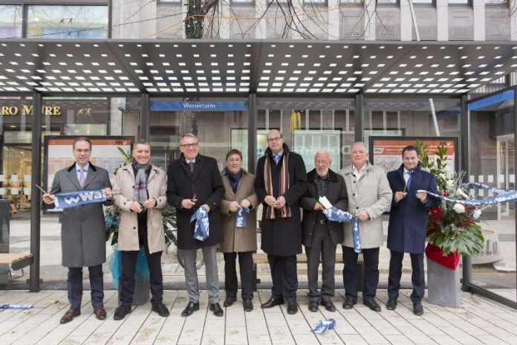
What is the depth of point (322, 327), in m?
4.00
